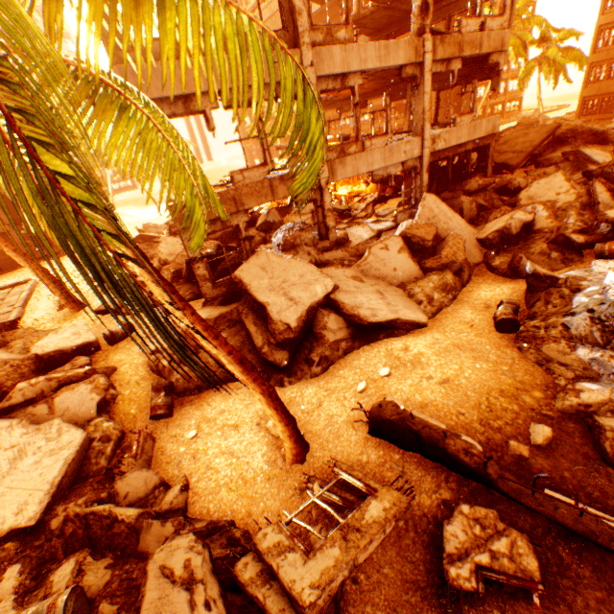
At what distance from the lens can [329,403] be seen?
6.78 metres

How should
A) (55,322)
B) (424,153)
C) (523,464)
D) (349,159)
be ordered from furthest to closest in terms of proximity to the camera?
(55,322) > (424,153) > (349,159) > (523,464)

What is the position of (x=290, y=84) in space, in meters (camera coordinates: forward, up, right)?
(2.75, 1.99, -0.15)

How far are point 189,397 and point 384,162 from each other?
34.1 ft

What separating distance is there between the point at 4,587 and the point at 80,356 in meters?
5.89

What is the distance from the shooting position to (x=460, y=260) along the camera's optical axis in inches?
380

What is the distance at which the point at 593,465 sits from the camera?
457cm

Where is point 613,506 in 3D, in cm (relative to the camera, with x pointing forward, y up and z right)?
(456, -296, 455)

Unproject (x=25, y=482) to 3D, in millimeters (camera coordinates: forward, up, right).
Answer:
(5930, -3382, -5439)

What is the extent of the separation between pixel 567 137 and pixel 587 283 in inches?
585

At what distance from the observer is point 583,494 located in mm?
4688

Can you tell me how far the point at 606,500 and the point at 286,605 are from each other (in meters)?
4.91

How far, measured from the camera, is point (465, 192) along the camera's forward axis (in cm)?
1342

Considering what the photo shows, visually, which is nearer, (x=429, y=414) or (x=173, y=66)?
(x=173, y=66)

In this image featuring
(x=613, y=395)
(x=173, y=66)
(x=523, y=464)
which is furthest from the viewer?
(x=613, y=395)

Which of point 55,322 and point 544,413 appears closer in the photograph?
point 544,413

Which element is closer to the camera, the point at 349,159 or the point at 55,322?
the point at 349,159

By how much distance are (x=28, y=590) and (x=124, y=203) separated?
64.4 m

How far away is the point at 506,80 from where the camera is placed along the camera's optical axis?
48750 millimetres

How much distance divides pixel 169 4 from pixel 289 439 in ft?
19.2

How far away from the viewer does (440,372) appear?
669 centimetres

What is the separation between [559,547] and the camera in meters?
4.18

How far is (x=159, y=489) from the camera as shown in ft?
20.5
